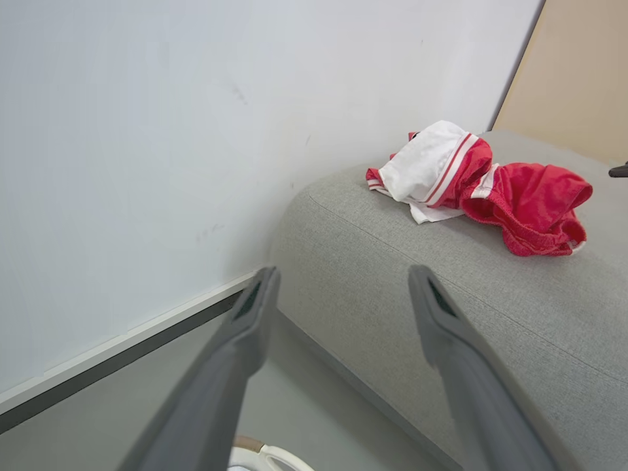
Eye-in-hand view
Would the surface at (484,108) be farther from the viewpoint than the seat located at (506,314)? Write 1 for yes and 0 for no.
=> 1
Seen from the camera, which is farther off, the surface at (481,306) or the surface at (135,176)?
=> surface at (135,176)
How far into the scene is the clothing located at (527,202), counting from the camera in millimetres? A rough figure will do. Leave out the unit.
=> 373
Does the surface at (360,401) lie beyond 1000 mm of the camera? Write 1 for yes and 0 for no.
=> 0
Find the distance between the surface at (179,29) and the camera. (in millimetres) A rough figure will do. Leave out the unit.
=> 399
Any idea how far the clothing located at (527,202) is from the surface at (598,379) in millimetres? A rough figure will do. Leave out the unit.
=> 207
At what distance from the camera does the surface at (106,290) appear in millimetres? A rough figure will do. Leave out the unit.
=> 487
